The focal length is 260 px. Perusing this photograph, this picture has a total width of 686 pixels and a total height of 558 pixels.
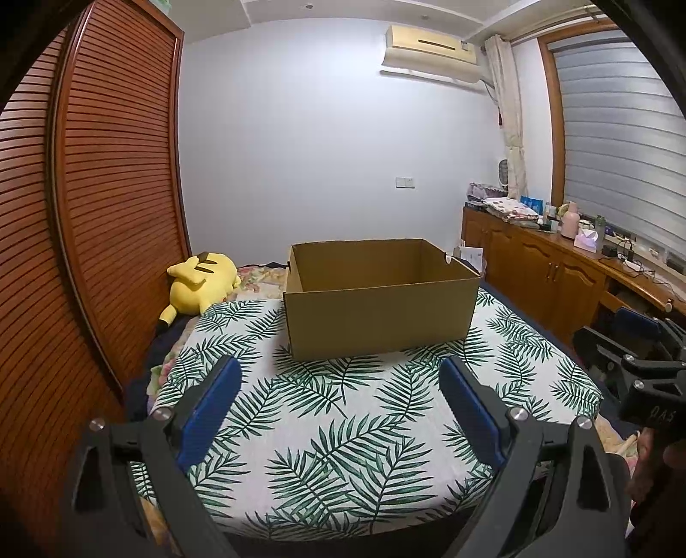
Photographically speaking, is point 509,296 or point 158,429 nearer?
point 158,429

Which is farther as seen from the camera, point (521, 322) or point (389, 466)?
point (521, 322)

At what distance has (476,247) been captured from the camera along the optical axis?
206.9 centimetres

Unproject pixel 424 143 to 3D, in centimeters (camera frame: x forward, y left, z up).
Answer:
(195.6, -71.9, 121.4)

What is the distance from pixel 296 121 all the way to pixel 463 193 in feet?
5.268

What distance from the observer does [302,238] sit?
2201 millimetres

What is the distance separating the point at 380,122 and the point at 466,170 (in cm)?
91.3

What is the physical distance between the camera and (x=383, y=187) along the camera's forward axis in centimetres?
209.4

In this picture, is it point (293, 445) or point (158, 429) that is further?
point (293, 445)

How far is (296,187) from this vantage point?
2.009 meters

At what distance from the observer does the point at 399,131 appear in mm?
1897

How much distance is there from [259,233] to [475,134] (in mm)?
2175

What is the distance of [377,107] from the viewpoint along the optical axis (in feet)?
5.880

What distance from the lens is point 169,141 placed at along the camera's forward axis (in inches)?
34.61

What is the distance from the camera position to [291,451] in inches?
9.91

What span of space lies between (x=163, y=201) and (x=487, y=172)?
258.6 cm

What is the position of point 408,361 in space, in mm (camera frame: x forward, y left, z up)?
(394, -106, -121)

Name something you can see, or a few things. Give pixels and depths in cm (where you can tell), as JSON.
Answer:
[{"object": "leaf-print cloth", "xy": [343, 429], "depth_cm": 28.4}, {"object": "yellow plush toy", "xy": [200, 286], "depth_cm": 95.3}, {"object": "open brown cardboard box", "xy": [380, 319], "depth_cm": 38.4}, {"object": "slatted wooden wardrobe", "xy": [107, 193]}]
